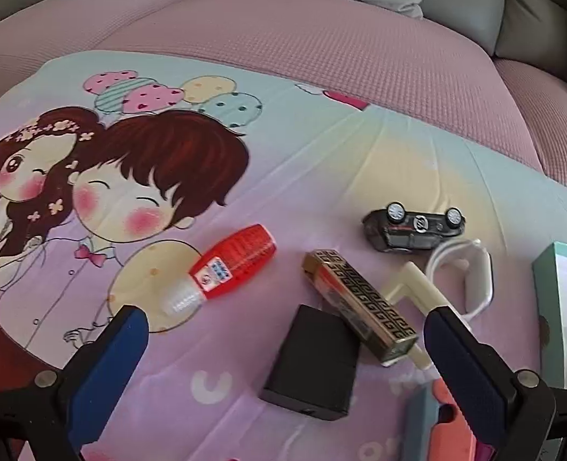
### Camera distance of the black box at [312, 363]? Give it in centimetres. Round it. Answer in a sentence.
The camera sees the black box at [312, 363] at a depth of 15 centimeters.

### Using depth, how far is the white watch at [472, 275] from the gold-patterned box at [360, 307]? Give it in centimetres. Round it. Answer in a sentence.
In the real scene, the white watch at [472, 275] and the gold-patterned box at [360, 307] are separated by 10 centimeters, point to point.

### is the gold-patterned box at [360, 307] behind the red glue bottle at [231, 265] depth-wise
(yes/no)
no

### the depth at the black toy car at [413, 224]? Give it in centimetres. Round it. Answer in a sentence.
The black toy car at [413, 224] appears at a camera distance of 20 centimeters.

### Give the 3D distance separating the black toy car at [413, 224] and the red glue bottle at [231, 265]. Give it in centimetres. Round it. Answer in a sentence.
Measured in 3D, the distance from the black toy car at [413, 224] to the red glue bottle at [231, 265] is 12 centimeters.

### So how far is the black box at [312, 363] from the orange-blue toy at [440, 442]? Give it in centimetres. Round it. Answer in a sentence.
From the black box at [312, 363] to the orange-blue toy at [440, 442] it is 8 centimeters.

